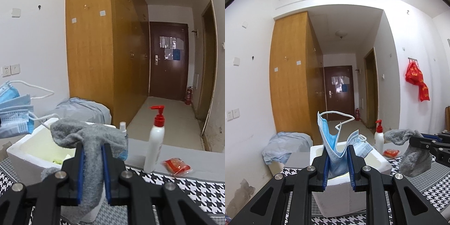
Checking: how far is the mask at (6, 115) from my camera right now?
145 mm

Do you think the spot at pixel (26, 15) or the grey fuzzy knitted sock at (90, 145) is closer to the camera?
The grey fuzzy knitted sock at (90, 145)

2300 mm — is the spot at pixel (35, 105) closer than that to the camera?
Yes

